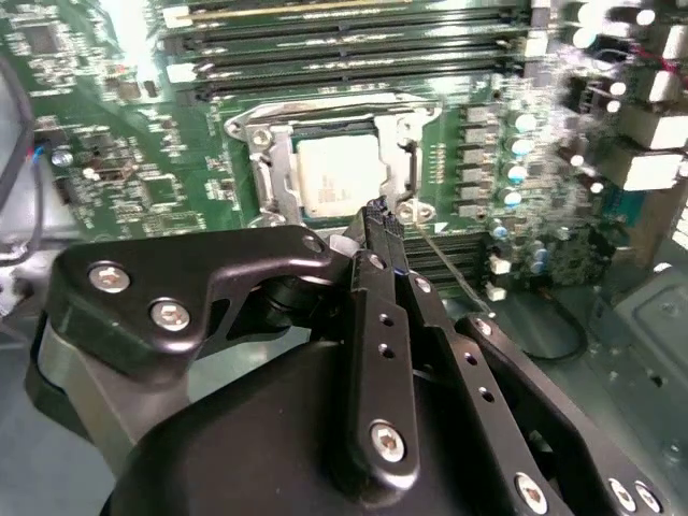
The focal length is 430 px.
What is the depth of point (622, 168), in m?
0.203
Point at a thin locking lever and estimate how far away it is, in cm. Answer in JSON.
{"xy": [459, 278], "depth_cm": 25.3}
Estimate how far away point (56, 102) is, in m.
0.194
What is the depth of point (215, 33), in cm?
17.9
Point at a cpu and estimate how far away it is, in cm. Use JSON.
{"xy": [339, 178], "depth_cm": 21.4}
